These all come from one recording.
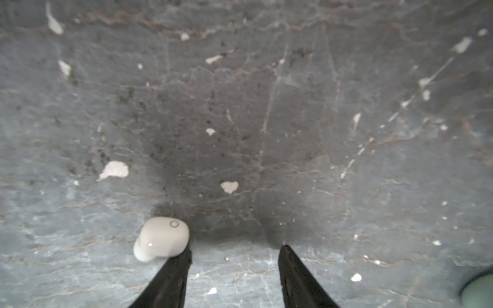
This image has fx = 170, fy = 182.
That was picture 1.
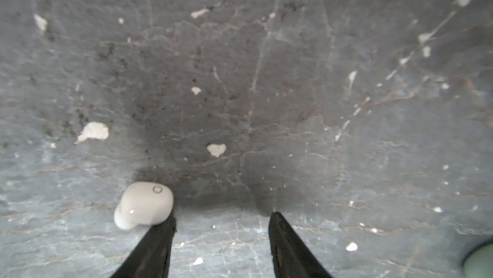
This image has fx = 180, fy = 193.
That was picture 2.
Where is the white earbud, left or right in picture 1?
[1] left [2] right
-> [1]
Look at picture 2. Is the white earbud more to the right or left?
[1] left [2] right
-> [1]
